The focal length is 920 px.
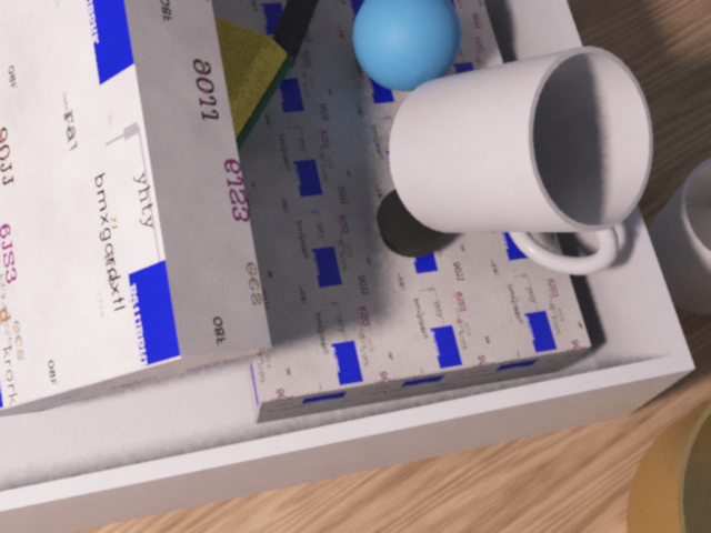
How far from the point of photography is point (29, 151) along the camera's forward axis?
17.68 inches

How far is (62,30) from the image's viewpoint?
0.431m

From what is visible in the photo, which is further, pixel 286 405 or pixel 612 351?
pixel 612 351

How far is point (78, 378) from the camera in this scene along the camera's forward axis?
422 mm

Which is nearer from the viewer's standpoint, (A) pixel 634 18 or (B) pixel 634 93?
(B) pixel 634 93

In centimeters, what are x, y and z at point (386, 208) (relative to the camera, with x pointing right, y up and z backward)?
(1.8, 3.4, -53.6)

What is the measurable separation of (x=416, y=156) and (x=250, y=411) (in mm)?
200

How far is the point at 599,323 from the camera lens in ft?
1.873

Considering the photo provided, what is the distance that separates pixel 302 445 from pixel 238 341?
77 mm

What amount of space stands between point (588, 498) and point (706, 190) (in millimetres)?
218

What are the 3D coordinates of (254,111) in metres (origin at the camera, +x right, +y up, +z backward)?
(-0.057, 0.088, -0.523)

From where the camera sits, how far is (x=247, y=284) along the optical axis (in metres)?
0.416

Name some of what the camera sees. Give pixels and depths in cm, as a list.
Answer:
- mug (490, 153): 43.7 cm
- ball (407, 41): 53.2 cm

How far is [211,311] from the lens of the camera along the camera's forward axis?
395 mm

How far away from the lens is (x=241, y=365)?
0.584 metres

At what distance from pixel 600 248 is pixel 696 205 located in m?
0.190

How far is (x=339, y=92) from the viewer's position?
579mm
